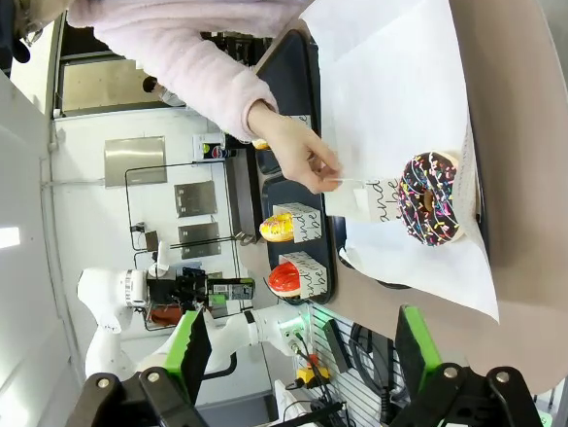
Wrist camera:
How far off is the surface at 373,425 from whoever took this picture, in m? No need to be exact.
Maybe 0.80 m.
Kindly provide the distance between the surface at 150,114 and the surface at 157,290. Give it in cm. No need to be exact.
About 210 cm, straight-line.
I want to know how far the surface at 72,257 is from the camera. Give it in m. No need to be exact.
2.28 m from the camera.
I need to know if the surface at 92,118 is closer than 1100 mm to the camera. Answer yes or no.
no
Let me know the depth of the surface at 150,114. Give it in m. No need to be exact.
Close to 2.48 m.
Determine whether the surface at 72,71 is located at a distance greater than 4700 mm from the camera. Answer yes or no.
no
